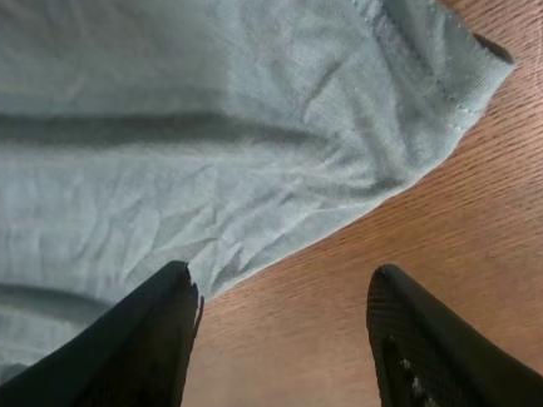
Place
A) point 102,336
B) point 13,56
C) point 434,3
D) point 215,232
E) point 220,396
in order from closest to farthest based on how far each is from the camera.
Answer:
point 102,336
point 434,3
point 13,56
point 215,232
point 220,396

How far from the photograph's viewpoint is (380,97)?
0.135 meters

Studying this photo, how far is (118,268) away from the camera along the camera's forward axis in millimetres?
208

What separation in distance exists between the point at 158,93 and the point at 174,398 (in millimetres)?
102

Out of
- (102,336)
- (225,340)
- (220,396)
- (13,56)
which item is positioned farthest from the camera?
(220,396)

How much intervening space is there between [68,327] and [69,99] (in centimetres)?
15.6

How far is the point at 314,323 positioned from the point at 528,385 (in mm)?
166

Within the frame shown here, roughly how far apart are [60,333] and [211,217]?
14.9 cm

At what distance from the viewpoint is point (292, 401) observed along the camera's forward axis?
0.876 feet

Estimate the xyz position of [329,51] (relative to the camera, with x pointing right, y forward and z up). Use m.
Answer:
(0.018, 0.129, 0.048)

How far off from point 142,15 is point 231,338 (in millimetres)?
172

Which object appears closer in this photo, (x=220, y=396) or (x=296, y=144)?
(x=296, y=144)

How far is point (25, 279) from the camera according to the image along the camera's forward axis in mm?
226

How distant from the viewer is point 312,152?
0.498 feet

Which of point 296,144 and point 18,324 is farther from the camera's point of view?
point 18,324

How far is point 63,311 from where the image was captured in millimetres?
239

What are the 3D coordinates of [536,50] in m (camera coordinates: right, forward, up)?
(0.079, 0.119, 0.046)

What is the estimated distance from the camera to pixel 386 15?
0.119m

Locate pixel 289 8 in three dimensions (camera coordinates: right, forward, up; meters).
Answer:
(0.005, 0.122, 0.059)

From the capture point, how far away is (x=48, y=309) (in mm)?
240

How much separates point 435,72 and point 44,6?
128 millimetres

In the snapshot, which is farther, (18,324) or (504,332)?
(18,324)

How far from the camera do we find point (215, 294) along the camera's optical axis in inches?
8.28
